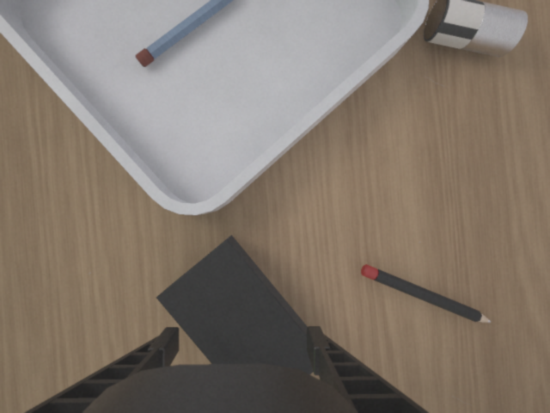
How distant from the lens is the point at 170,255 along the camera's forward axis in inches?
7.66

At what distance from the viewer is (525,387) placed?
0.206m

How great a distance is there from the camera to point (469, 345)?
0.204m

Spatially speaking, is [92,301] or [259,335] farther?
[92,301]

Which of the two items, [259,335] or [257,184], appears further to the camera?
[257,184]

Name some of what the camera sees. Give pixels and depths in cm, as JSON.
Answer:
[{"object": "battery", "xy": [475, 26], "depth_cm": 18.1}, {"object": "tray", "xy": [205, 80], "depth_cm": 19.3}, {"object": "pencil", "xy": [423, 293], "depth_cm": 19.5}, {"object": "block", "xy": [236, 312], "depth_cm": 16.9}]

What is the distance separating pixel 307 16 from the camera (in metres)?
0.197

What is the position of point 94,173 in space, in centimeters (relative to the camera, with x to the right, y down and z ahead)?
(-11.4, -2.1, 19.3)

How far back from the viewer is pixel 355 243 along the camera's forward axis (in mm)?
201

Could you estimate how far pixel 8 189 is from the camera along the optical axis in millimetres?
190

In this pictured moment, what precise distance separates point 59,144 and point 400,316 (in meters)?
0.247

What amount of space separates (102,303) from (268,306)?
0.108m

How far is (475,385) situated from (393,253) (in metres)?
0.105

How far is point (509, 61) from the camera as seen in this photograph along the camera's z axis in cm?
20.6

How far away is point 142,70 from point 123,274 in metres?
0.130

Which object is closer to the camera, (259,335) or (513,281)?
(259,335)

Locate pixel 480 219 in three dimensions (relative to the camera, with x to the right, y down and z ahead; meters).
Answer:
(0.139, 0.009, 0.205)

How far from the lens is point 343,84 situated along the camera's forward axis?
17.6 centimetres
